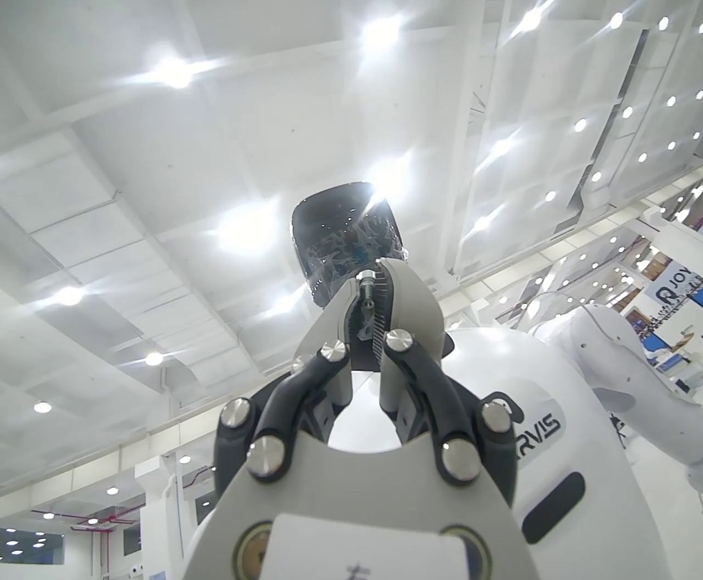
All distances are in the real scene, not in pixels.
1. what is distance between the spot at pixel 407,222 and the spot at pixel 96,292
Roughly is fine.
Looks like 390 centimeters.
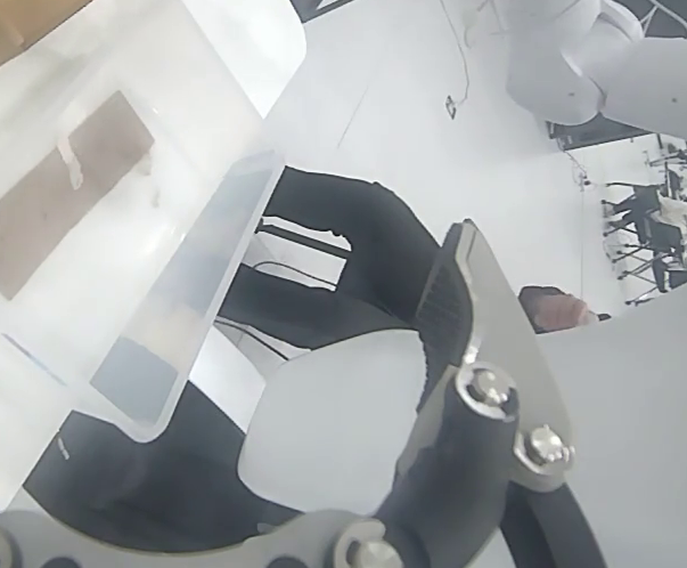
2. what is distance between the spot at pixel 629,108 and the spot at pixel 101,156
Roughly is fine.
Looks like 49 centimeters.
